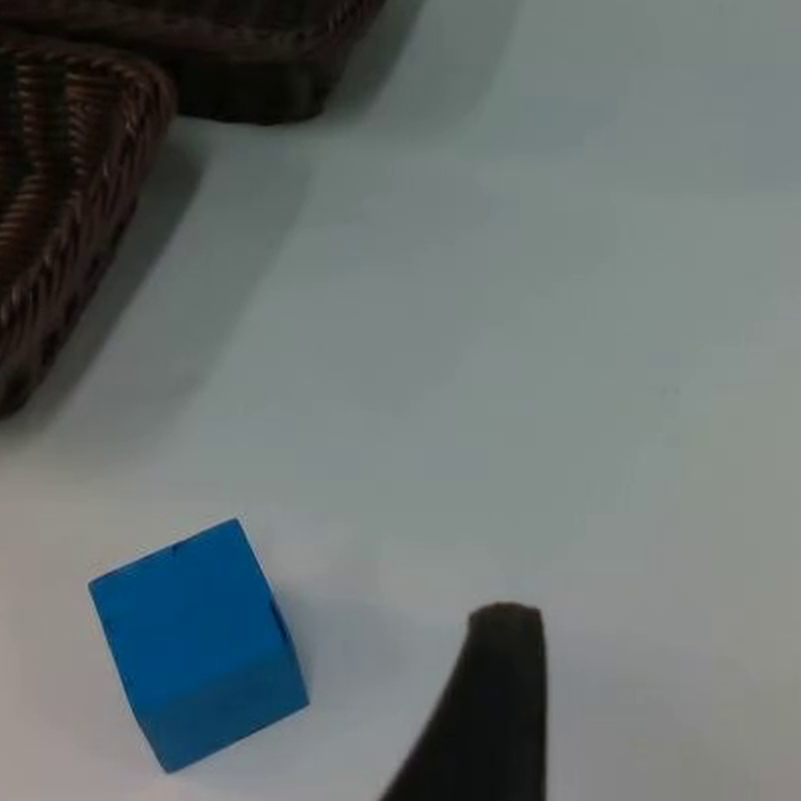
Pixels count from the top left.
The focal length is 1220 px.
[request] Determine whether the blue cube at pixel (199, 643) is wider than 2 centimetres.
[reply] yes
[request] Let me know the depth of the blue cube at pixel (199, 643). Answer in cm. Round it.
[reply] 37 centimetres
